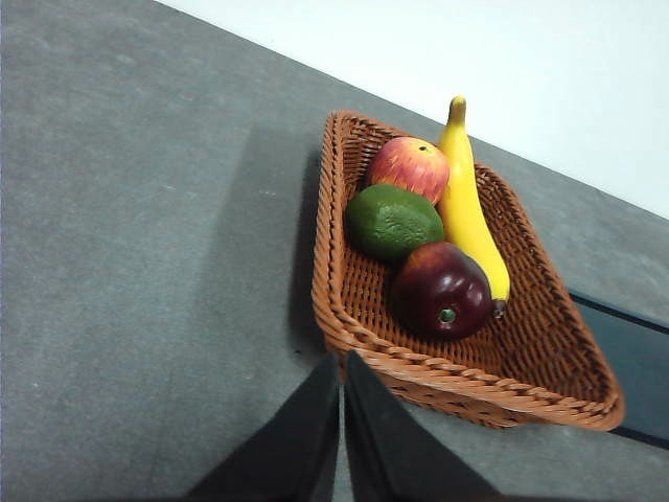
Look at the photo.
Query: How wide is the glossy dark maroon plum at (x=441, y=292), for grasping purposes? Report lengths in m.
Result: Around 0.06 metres across.
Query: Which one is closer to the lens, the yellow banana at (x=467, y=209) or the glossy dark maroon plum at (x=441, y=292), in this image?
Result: Going with the glossy dark maroon plum.
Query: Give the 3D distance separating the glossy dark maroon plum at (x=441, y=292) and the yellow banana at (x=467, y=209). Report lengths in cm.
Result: They're about 14 centimetres apart.
